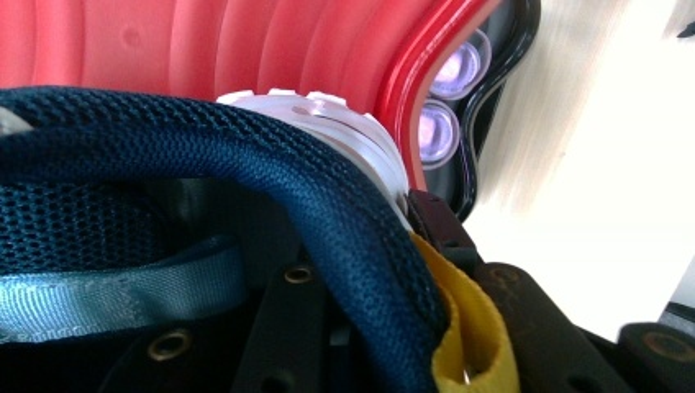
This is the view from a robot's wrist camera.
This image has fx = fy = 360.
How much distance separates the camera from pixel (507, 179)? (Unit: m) 0.433 m
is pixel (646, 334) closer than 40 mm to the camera no
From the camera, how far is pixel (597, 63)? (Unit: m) 0.377 m
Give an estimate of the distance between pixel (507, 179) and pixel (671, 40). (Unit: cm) 20.1 cm
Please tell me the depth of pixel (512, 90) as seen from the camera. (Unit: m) 0.414 m
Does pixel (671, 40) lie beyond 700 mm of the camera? no
